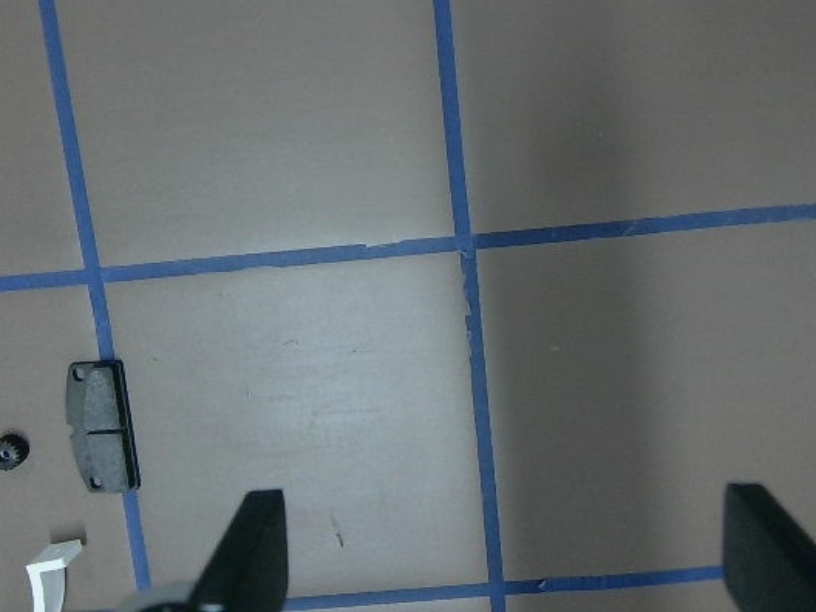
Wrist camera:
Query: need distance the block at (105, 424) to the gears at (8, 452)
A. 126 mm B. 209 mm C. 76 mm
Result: C. 76 mm
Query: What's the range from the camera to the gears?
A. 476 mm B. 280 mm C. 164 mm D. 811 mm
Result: A. 476 mm
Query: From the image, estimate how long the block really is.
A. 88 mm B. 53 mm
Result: A. 88 mm
